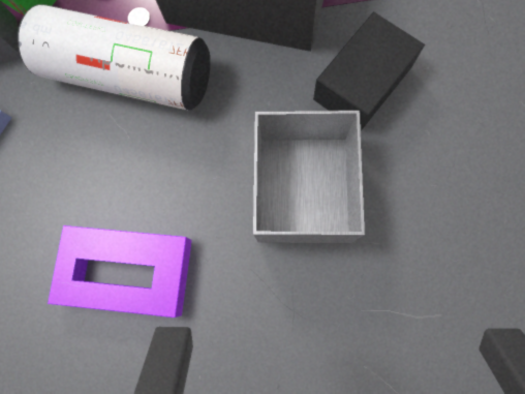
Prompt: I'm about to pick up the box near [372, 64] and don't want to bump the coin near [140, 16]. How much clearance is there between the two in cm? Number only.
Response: 15.6

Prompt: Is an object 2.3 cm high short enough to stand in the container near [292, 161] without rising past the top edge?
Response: Yes.

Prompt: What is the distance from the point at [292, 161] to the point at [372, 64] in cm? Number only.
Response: 9.0

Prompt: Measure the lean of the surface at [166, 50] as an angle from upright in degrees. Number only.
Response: 88

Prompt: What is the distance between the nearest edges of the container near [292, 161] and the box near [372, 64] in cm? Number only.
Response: 0.9

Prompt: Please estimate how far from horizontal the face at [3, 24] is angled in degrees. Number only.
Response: 90

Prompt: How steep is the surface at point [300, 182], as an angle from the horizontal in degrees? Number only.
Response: 0

